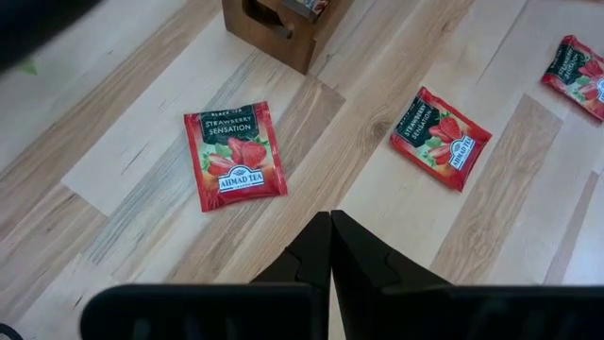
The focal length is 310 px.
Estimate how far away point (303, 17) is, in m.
0.20
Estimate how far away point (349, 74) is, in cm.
26.2
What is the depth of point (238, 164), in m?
0.23
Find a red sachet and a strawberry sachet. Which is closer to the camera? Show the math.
Red sachet: pixel (573, 75), depth ≈ 29.1 cm
Strawberry sachet: pixel (229, 133), depth ≈ 23.2 cm
Compare the depths: 23.2 < 29.1
Answer: strawberry sachet
